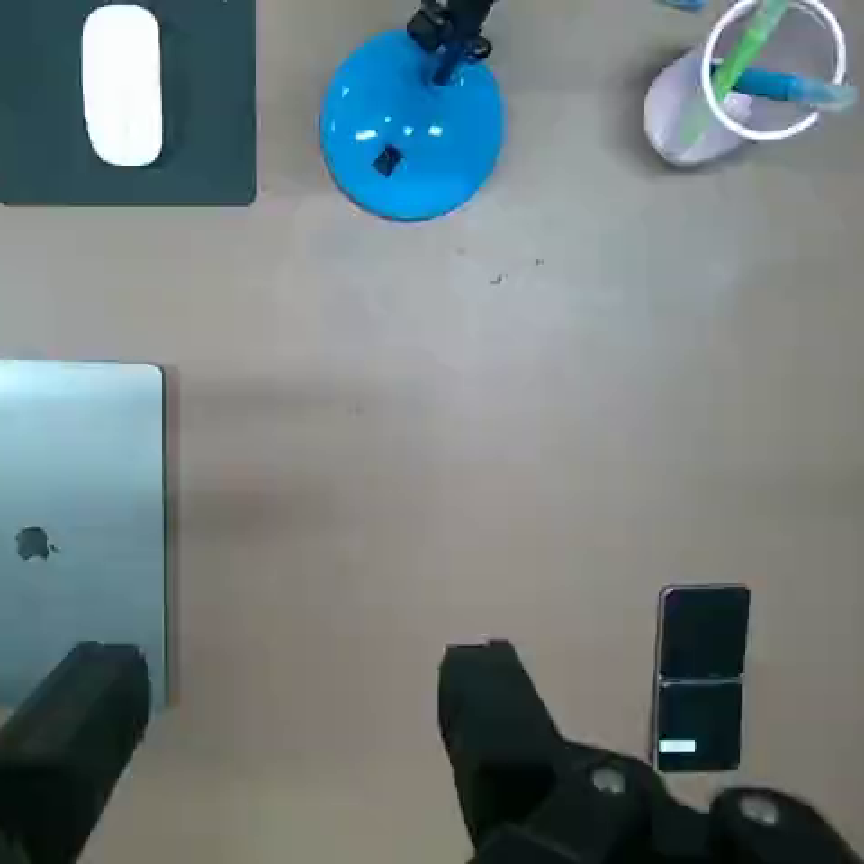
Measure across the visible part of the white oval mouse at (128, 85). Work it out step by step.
Real size ≈ 5.5 cm
Endpoints: (83, 87), (159, 84)
Size in the image = √((159 − 83)² + (87 − 84)²) = 76 px
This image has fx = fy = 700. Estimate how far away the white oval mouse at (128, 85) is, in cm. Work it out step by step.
Depth = focal length × real size / size in the image = 700 × 5.5 / 76 = 50.7 cm
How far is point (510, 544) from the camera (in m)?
0.584
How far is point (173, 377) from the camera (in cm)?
56.6
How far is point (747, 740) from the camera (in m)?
0.609
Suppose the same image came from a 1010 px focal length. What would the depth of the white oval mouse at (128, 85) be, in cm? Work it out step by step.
Depth = focal length × real size / size in the image = 1010 × 5.5 / 76 = 73.1 cm
